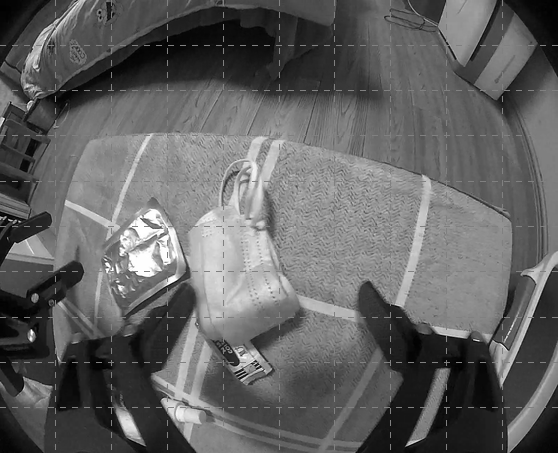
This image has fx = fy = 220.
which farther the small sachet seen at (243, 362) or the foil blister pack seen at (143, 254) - The foil blister pack.
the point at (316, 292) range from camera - 131mm.
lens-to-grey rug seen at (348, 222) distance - 135mm.
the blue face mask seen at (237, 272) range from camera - 110mm.
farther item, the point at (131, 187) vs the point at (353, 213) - The point at (131, 187).
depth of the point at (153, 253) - 150mm.
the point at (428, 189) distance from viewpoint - 127mm.
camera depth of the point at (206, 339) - 135mm.
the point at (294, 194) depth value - 143mm.
